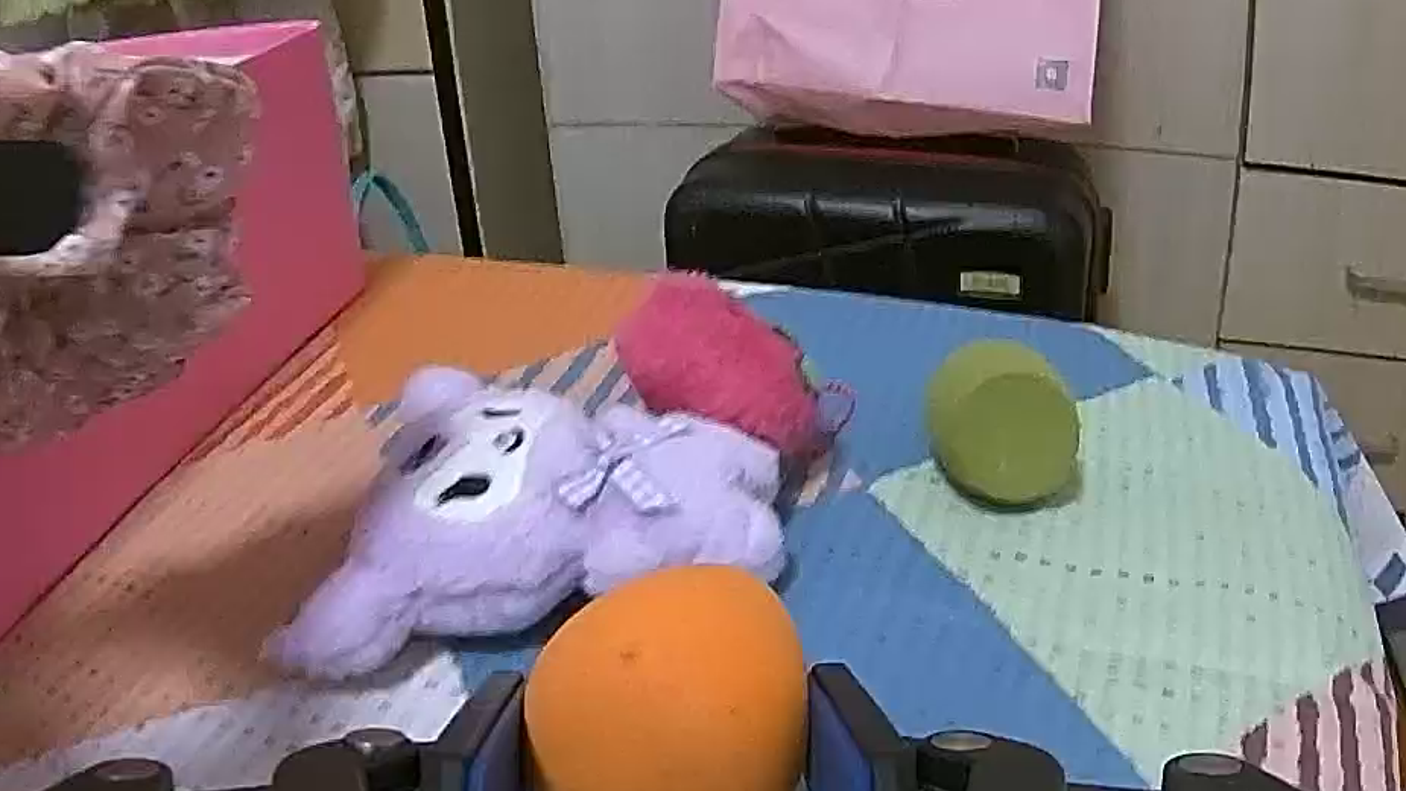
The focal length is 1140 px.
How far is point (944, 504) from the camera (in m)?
0.298
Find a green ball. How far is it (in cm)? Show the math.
Location: (997, 405)
Endpoints: (1002, 339), (1002, 505)
Size in pixels = 505 − 339 = 166 px
Real size ≈ 4.4 cm
Depth = focal length × real size ÷ size in pixels = 1140 × 4.4 ÷ 166 = 30.2 cm
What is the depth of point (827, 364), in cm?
36.8
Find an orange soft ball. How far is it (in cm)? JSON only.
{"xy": [668, 700], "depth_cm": 12.7}
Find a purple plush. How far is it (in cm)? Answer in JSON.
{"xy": [508, 501], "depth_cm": 25.6}
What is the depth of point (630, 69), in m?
1.097
